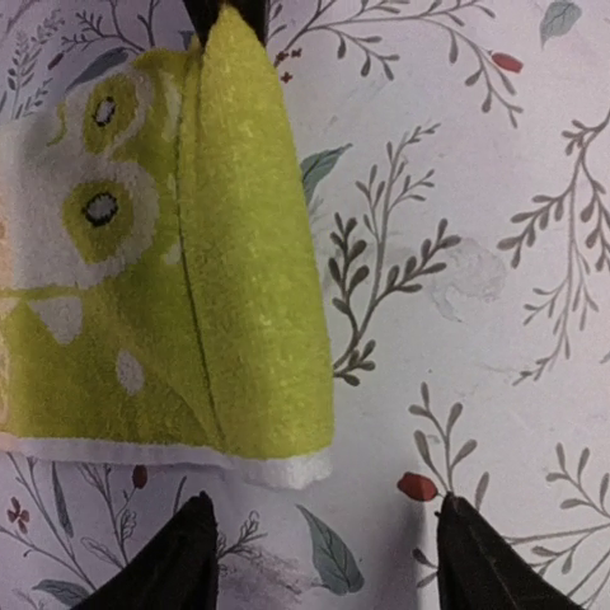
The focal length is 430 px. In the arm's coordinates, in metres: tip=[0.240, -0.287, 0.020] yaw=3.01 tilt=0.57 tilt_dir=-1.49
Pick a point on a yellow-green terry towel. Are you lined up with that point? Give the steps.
Yellow-green terry towel: at (121, 244)
Going straight down, the gripper lands at: (336, 494)
Offset right in the picture ≈ -0.062 m
Offset up in the picture ≈ 0.071 m
Picture right, in the arm's axes = (cos(yaw), sin(yaw)) = (cos(3.01), sin(3.01)) = (-0.991, 0.131)
Picture up, in the arm's axes = (-sin(yaw), cos(yaw)) = (-0.131, -0.991)
Move = offset right × picture right + offset up × picture up = -0.062 × (-0.991, 0.131) + 0.071 × (-0.131, -0.991) = (0.052, -0.078) m
Goal = tip + move = (0.240, -0.287) + (0.052, -0.078) = (0.292, -0.365) m
Distance to move = √(0.052² + (-0.078)²) = 0.094 m
Lined up (within 0.02 m)? 0.094 ≥ 0.02, so no
